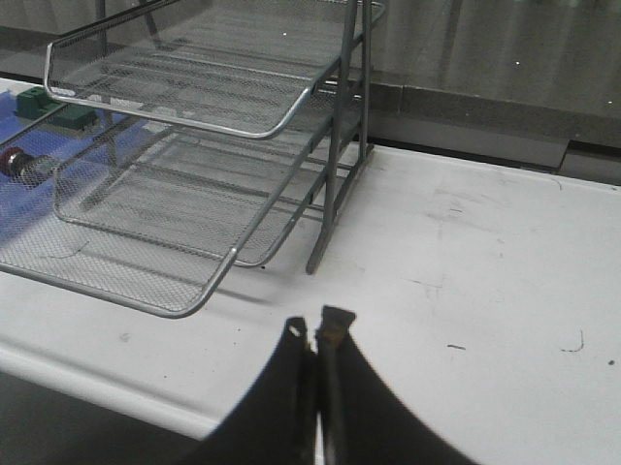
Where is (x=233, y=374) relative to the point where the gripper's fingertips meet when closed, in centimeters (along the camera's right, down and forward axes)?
(-6.3, 9.3, 27.4)

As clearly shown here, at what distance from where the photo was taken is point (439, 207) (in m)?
0.589

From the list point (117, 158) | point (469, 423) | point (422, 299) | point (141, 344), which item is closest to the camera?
point (469, 423)

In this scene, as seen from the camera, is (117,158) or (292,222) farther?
(117,158)

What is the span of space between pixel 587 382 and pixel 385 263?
0.204 meters

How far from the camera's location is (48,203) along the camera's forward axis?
1.780 ft

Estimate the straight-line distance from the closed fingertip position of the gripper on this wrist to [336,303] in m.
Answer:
0.344

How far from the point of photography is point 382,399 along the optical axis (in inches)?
3.00

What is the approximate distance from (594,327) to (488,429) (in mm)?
164

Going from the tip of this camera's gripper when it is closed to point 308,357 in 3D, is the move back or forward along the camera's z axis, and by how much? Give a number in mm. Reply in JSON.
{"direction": "back", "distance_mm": 25}

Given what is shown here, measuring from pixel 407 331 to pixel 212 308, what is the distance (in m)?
0.179

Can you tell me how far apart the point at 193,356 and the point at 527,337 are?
0.294m

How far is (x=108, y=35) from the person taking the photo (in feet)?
1.705

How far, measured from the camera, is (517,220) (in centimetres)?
57.2

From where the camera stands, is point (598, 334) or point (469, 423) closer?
point (469, 423)

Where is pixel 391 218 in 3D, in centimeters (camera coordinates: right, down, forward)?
(10.0, -0.4, 56.8)

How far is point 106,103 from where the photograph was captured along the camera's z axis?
17.12 inches

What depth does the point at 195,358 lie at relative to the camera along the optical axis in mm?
401

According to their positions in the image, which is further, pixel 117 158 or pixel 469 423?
pixel 117 158

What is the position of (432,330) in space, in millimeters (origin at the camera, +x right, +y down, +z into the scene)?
(113, 99, 434)

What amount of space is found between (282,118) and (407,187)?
27.9cm

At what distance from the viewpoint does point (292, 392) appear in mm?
79

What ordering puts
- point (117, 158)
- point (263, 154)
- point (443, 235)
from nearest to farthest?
1. point (443, 235)
2. point (117, 158)
3. point (263, 154)

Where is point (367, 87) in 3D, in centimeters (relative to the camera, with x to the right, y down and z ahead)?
(7.1, -15.9, 56.7)

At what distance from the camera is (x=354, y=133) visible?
0.604m

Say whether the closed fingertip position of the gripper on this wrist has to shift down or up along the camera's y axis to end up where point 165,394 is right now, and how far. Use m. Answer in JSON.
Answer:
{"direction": "down", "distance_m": 0.103}

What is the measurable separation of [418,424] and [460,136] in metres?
0.646
